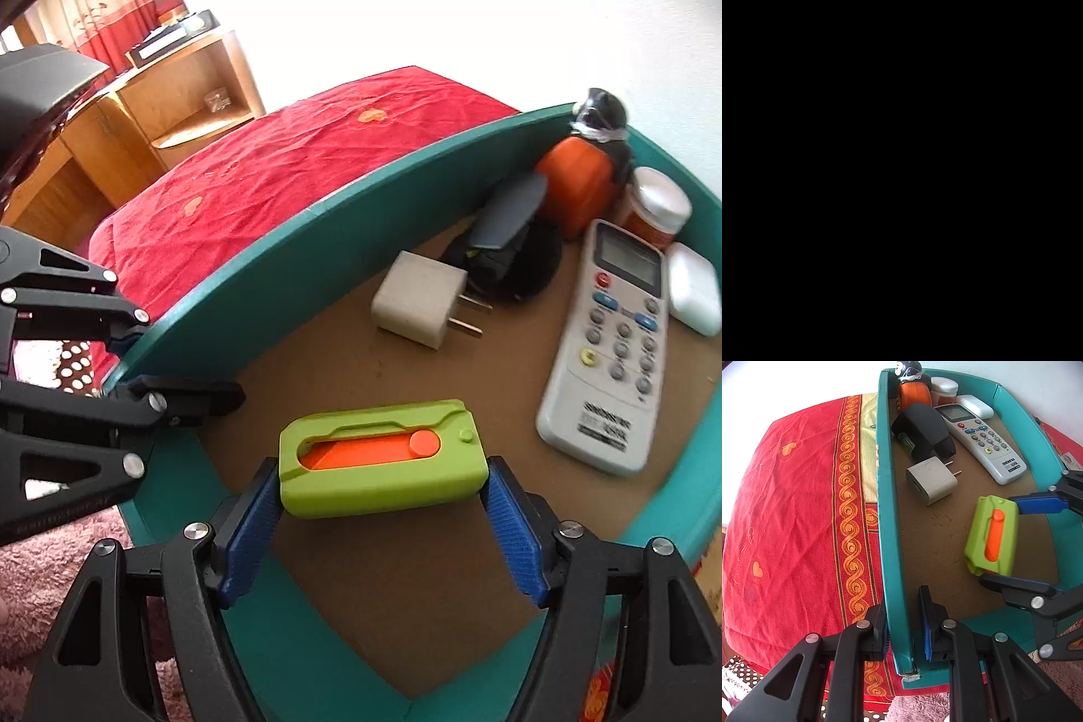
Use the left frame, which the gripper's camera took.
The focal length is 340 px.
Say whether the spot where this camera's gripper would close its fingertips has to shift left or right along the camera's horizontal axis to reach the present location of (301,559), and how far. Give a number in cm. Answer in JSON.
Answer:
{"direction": "left", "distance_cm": 3.5}

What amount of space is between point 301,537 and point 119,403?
3.34 inches

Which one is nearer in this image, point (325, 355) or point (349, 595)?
point (349, 595)

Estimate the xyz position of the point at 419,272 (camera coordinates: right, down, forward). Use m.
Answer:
(0.023, -0.036, 0.134)

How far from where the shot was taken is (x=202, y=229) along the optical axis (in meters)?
0.201

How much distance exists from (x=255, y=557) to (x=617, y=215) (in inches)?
8.87

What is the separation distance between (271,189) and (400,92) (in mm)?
162

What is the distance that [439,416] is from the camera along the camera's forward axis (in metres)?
0.111

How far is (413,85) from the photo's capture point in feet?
0.790

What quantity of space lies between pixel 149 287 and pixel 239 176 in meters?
0.102

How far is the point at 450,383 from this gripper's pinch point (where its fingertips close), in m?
0.041

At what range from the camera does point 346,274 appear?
14.8 cm

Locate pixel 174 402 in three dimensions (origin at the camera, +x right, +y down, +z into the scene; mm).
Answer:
(-69, 15, 113)

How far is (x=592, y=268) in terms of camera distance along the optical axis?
0.420ft

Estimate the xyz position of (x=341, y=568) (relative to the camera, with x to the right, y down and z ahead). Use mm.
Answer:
(-9, 80, 115)

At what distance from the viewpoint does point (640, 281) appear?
121mm

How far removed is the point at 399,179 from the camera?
12.1 cm

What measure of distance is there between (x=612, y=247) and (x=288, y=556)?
207mm

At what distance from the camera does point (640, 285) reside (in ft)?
0.393

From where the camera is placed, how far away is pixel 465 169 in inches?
5.33

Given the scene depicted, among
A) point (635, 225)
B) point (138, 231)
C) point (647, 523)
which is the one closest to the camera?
point (647, 523)

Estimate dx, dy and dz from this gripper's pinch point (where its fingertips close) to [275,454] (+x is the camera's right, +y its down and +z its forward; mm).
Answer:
(-46, -2, 9)

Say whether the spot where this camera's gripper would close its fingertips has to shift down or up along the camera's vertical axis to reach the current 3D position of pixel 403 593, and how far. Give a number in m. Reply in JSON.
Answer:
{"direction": "down", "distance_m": 0.048}

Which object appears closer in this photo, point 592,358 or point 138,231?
point 592,358

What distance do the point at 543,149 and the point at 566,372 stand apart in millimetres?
132

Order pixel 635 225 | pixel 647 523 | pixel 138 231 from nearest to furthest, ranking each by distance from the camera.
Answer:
1. pixel 647 523
2. pixel 635 225
3. pixel 138 231

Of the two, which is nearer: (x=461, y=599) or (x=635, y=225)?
(x=461, y=599)
